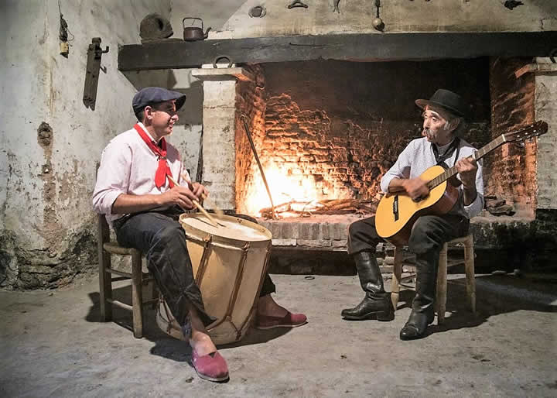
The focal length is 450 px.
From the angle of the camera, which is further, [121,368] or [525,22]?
[525,22]

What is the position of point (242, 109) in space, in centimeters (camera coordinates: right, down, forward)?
(-43, -106, 532)

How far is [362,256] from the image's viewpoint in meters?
3.22

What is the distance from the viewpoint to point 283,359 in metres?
2.44

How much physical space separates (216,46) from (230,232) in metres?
3.08

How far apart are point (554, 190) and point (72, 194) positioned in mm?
4748

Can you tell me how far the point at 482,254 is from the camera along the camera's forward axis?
4754 millimetres

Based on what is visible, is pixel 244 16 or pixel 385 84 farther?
pixel 385 84

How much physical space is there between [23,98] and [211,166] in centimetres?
191

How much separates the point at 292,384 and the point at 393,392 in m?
0.47

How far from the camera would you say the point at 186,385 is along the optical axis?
2.12 m

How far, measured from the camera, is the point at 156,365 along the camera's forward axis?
7.77 feet

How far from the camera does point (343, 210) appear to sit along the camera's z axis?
5578mm

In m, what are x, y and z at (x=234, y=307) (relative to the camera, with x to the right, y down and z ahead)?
(-0.25, 0.61, 2.55)

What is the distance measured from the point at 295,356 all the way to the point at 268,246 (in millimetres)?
626

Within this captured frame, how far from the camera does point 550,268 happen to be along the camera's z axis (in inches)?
178

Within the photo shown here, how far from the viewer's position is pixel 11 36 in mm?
4008

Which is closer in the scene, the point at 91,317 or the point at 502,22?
the point at 91,317

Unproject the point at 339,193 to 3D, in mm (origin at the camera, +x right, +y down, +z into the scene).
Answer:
(846, -70, 6246)

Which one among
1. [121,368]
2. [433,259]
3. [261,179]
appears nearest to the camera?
[121,368]

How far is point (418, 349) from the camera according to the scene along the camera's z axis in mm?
2582

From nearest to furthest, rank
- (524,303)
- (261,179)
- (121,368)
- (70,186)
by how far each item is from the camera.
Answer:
(121,368), (524,303), (70,186), (261,179)

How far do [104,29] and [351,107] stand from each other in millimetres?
3241
